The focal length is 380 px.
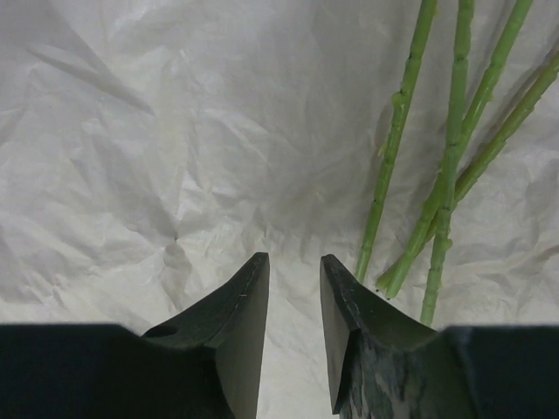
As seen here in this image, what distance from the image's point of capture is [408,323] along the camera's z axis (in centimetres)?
7.7

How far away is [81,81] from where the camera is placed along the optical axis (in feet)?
0.511

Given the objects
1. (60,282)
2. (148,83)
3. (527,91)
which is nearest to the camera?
(527,91)

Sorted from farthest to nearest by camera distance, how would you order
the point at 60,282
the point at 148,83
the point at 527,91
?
the point at 60,282
the point at 148,83
the point at 527,91

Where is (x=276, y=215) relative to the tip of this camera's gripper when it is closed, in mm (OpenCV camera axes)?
(-7, -18, 11)

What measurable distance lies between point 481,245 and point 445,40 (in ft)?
0.262

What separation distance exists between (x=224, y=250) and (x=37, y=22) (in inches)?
4.62

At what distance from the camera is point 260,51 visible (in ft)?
0.463

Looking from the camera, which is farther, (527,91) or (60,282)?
(60,282)

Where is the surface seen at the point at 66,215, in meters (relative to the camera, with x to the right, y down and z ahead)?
(-0.092, 0.002, 0.166)

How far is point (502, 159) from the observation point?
0.136 meters

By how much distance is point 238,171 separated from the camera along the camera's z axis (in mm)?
156

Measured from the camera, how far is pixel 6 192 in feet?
0.553

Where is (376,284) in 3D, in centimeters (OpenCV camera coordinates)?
(4.3, 3.3, 16.6)

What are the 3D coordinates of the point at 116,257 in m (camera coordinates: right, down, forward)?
(-0.071, 0.021, 0.168)

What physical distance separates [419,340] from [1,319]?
7.68 inches

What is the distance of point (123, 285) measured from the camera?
173mm

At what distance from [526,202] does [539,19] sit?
0.063 metres

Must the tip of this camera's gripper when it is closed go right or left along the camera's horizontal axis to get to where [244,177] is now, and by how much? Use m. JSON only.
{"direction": "left", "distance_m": 0.020}

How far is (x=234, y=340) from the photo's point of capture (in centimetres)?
7.2

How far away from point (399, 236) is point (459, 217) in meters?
0.025

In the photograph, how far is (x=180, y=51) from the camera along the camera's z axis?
14.6 centimetres

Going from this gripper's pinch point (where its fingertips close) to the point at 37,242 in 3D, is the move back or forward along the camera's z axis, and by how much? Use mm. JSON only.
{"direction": "forward", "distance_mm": 21}

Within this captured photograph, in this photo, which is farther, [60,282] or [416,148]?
[60,282]

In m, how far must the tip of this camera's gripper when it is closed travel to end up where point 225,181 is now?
0.043

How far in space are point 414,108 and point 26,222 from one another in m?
0.170

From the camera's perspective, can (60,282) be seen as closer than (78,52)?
No
